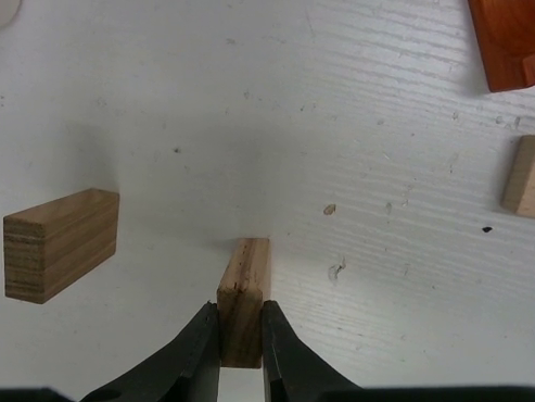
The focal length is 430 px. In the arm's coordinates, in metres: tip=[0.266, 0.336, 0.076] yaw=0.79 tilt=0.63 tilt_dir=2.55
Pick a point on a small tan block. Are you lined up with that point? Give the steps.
Small tan block: at (244, 287)
Where the gripper would land if it went straight down: (242, 310)
Offset right in the picture ≈ 0.002 m
Offset up in the picture ≈ 0.012 m
Picture right, in the arm's axes = (cos(yaw), sin(yaw)) = (cos(0.79), sin(0.79)) = (0.704, 0.710)
Picture up, in the arm's axes = (-sin(yaw), cos(yaw)) = (-0.710, 0.704)
Move = offset right × picture right + offset up × picture up = 0.002 × (0.704, 0.710) + 0.012 × (-0.710, 0.704) = (-0.007, 0.010) m
Goal = tip + move = (0.266, 0.336) + (-0.007, 0.010) = (0.259, 0.346) m
Distance to move = √((-0.007)² + 0.010²) = 0.012 m
Lined up (within 0.02 m)? 0.012 < 0.02, so yes
